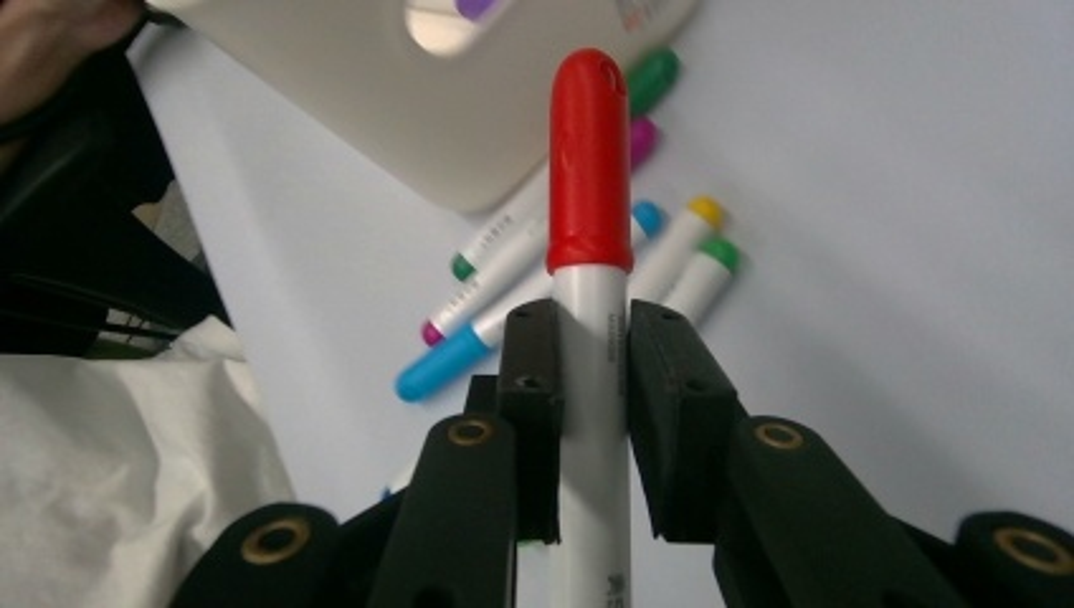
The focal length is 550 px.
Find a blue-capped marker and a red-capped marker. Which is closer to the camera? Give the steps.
Blue-capped marker: at (444, 361), depth ≈ 23.8 cm
Red-capped marker: at (591, 259), depth ≈ 9.5 cm
Compare the depths: 9.5 < 23.8
Answer: red-capped marker
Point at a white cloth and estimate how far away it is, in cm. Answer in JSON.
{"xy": [140, 457], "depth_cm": 36.8}
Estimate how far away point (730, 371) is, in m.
0.199
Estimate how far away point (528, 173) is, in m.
0.249
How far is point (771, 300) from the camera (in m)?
0.201
